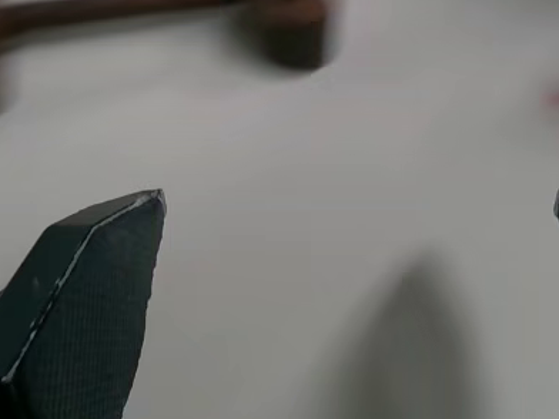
From the lens, pixel <10, 114> is about 14.5 cm away.
Seen from the camera, pixel <116, 241> lies at a depth of 8.3 cm.
The camera is separated from pixel <424, 321> by 11.5 cm.
The estimated depth of pixel <357, 371> from the camera is 10.9 cm.
The image puts pixel <103, 257> at a depth of 7.9 cm.
